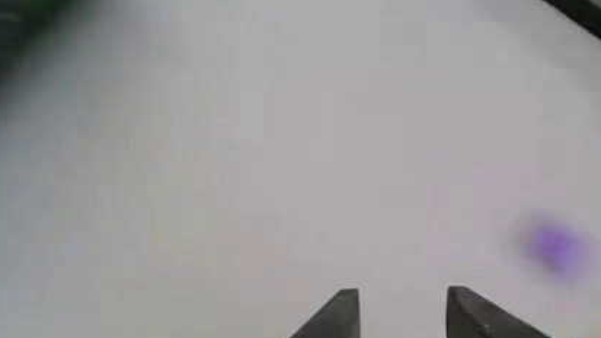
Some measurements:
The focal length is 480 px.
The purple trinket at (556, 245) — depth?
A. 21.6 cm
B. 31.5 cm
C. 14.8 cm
A
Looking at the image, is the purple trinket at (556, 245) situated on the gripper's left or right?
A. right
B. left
A
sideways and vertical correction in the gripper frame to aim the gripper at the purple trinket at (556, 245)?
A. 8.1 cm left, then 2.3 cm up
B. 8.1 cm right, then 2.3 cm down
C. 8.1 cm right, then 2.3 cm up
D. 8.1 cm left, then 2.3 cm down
B
